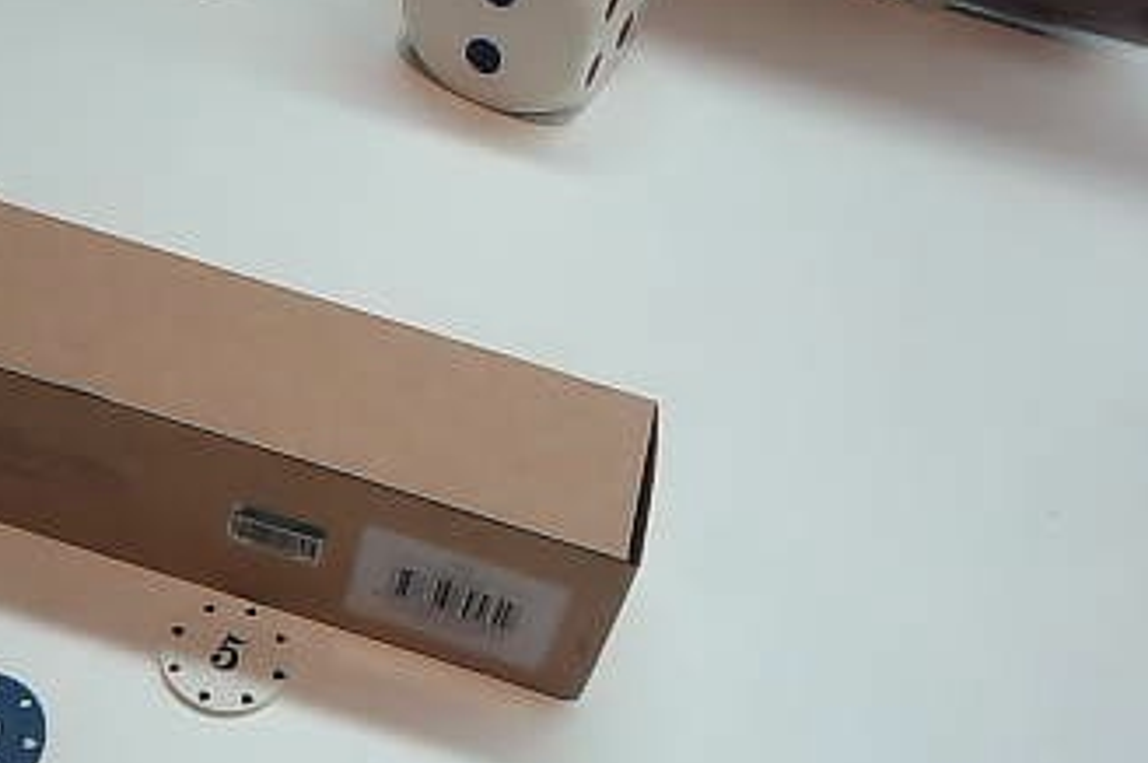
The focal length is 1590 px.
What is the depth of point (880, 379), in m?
0.594
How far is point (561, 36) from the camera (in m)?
0.631
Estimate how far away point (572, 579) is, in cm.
43.6
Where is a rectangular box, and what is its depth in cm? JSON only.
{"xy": [285, 449], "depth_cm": 43.3}
